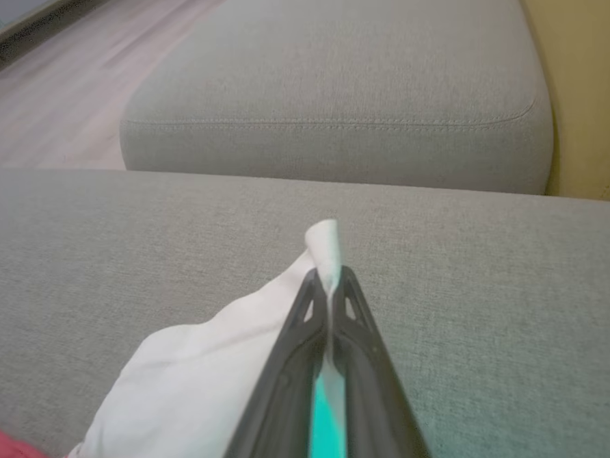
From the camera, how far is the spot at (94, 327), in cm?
18.9 cm, roughly.
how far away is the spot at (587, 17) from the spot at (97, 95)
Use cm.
I'd say 157.6 cm.
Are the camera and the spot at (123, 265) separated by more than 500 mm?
nope
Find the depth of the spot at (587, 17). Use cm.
31.8 cm, roughly.
